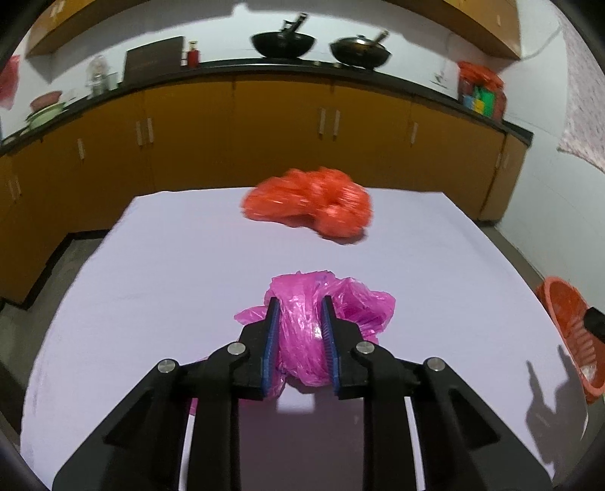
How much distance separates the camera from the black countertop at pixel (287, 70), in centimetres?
66.3 centimetres
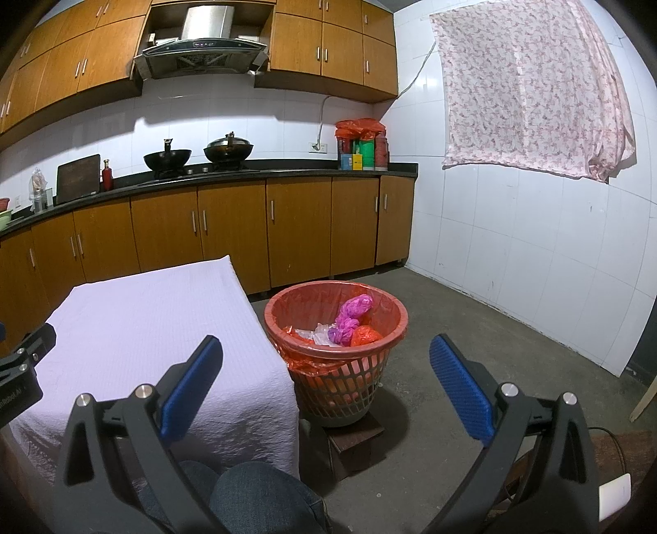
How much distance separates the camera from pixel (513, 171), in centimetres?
106.5 centimetres
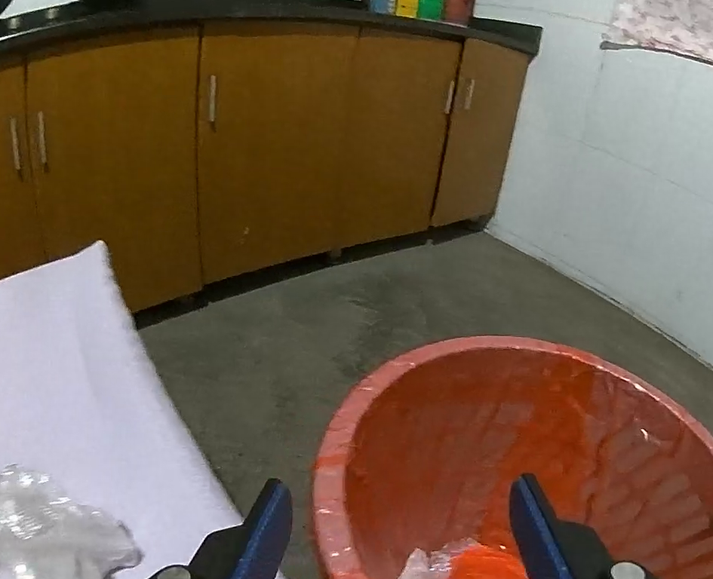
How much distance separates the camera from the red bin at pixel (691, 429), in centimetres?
24.6 centimetres
